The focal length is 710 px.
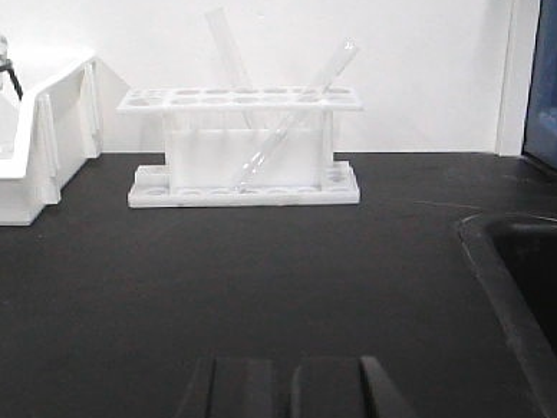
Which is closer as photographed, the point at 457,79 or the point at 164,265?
the point at 164,265

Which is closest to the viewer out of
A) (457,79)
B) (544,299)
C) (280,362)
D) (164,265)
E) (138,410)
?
(138,410)

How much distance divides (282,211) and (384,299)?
0.179 meters

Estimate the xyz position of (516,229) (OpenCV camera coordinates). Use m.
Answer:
(0.202, 0.017, 0.605)

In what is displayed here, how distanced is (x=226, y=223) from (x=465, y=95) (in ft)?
1.069

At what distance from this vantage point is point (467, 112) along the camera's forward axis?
0.788 meters

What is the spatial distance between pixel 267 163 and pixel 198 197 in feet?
0.242

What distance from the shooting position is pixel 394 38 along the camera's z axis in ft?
2.491

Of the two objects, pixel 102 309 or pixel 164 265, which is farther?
pixel 164 265

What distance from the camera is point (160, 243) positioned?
0.589m

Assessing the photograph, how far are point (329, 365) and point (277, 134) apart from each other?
564 millimetres

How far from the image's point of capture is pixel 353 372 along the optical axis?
10.8 centimetres

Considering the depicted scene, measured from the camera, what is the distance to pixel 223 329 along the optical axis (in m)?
0.462

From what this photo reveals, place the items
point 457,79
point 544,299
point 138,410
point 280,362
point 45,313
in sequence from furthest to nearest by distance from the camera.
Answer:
point 457,79 > point 544,299 > point 45,313 > point 280,362 > point 138,410

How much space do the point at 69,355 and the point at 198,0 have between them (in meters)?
0.440

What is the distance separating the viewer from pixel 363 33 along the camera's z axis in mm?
759

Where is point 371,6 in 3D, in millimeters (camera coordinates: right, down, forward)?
(97, -212, 748)

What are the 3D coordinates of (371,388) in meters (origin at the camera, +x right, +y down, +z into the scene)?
(0.014, 0.026, 0.104)

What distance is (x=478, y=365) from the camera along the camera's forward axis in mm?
420

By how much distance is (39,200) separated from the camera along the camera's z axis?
2.139 ft

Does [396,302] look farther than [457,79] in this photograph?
No

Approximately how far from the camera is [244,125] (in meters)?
0.674

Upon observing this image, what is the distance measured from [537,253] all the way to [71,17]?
0.525m
